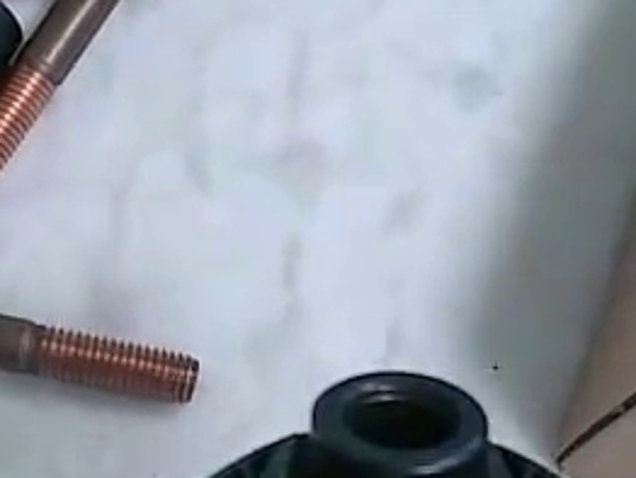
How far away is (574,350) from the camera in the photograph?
22.2 cm

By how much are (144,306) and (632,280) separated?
9.7cm

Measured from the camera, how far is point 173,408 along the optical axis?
207 mm

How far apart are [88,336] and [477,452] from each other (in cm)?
10.3

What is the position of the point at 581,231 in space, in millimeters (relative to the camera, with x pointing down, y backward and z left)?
(-2, -236, -58)

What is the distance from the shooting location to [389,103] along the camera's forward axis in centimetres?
24.6

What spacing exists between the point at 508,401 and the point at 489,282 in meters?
0.03

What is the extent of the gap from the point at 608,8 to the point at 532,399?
107 mm

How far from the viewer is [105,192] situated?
0.744 ft

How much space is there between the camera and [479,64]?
0.833 feet

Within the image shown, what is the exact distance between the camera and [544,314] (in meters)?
0.23

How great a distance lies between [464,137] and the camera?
0.24 m

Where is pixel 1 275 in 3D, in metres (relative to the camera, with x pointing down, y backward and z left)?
(0.007, -0.215, 0.059)

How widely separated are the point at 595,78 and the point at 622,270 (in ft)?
0.18

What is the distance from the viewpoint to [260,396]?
0.689ft

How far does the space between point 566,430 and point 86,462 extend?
91 millimetres

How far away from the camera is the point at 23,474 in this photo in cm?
19.8

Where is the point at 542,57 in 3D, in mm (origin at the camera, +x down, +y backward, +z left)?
(-43, -258, -53)
